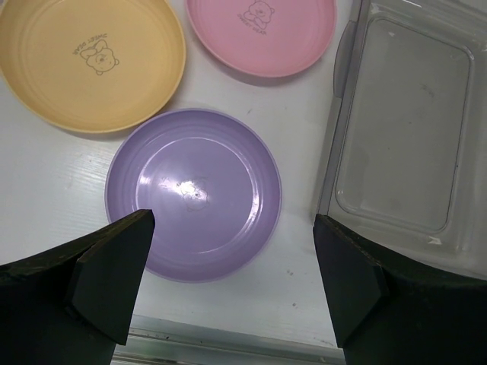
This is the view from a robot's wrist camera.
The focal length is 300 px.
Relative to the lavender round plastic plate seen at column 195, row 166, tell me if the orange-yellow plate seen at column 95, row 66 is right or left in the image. left
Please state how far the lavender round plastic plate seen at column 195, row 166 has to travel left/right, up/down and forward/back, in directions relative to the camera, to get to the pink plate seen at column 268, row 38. right: 9.1 centimetres, then up: 17.4 centimetres, then forward: 3.6 centimetres
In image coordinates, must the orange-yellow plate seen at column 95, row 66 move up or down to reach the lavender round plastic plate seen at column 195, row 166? down
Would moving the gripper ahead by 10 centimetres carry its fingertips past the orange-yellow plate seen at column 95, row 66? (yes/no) no
